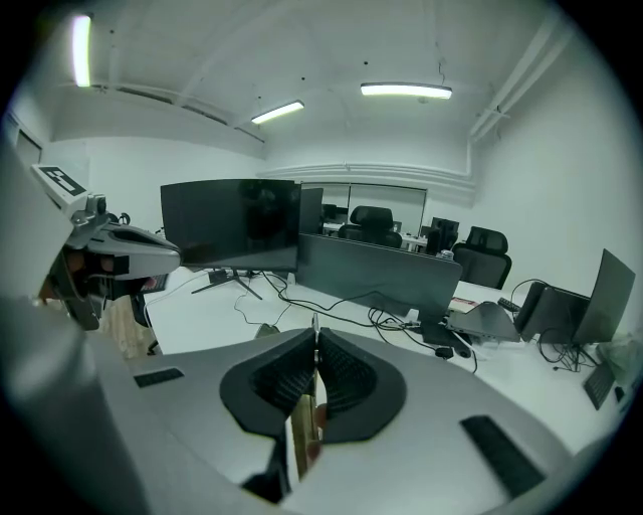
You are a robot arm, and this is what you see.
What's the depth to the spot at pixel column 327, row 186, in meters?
3.869
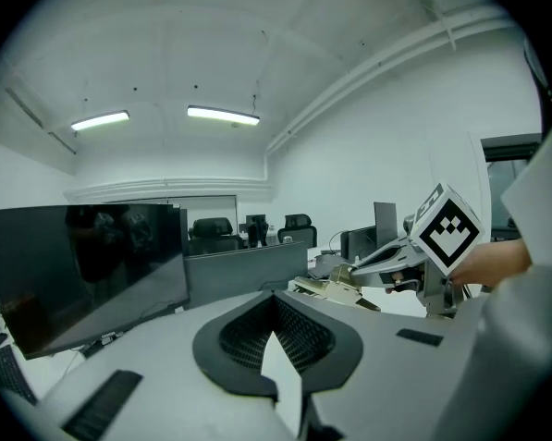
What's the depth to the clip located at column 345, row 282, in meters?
0.206
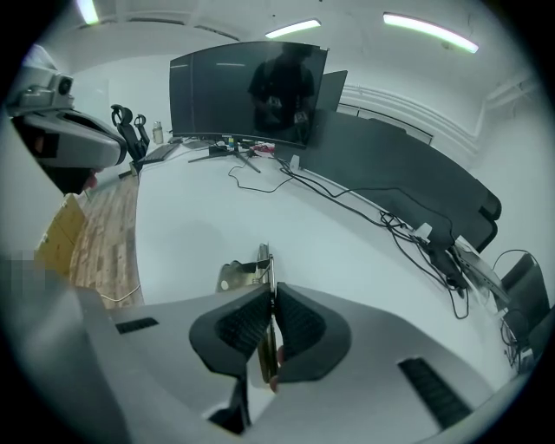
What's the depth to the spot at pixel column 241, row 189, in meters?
0.353
